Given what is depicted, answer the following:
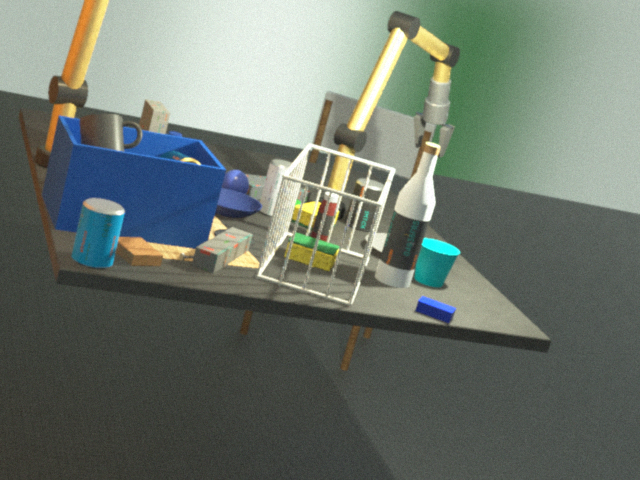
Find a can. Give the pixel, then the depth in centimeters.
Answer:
(97, 233), 211.5 centimeters

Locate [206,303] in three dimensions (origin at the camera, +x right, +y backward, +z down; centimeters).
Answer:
(-20.6, -220.0, 11.6)

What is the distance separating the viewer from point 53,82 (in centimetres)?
261.3

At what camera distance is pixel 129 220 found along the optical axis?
91.44 inches

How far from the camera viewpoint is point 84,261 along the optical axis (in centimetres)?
213.1

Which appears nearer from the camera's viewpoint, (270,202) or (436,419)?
(270,202)

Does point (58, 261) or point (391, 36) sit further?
point (391, 36)

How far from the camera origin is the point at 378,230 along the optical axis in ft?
9.462

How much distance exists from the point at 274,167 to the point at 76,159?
58.9cm

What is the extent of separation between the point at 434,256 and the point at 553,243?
14.321 feet

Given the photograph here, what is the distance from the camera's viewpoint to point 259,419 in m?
3.662

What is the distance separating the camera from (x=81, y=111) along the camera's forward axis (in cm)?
675.8

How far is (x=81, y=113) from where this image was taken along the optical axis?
6.714 metres

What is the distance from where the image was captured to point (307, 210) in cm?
273.2

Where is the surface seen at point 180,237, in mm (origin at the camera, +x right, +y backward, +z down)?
(-273, -2370, -5)

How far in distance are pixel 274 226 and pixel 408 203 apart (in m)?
0.296

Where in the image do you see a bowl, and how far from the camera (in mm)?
(236, 204), 2731 mm

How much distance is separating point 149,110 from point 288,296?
681mm

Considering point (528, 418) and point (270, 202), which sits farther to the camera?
point (528, 418)
